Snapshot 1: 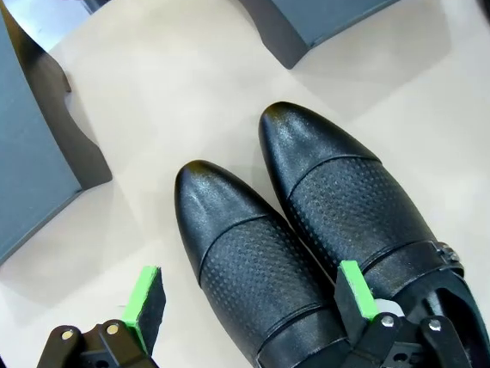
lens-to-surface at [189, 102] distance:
10.9 inches.
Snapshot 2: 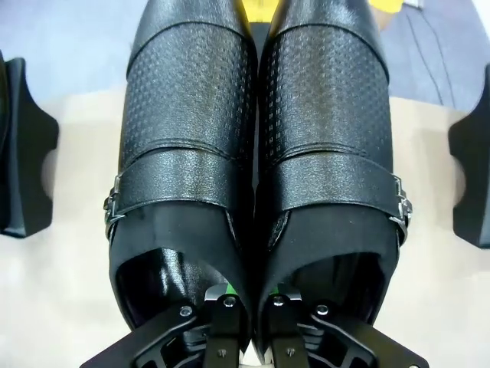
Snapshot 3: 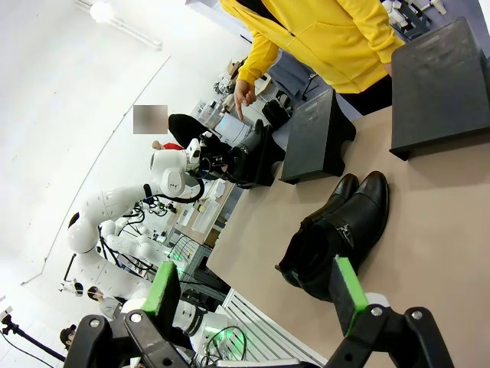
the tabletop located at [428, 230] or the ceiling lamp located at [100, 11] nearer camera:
The tabletop.
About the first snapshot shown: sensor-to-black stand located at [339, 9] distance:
8.0 inches.
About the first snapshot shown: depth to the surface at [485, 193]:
9.1 inches.
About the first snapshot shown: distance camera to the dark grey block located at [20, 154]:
8.2 inches.
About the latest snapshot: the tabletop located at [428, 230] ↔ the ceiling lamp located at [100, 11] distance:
152.3 inches.
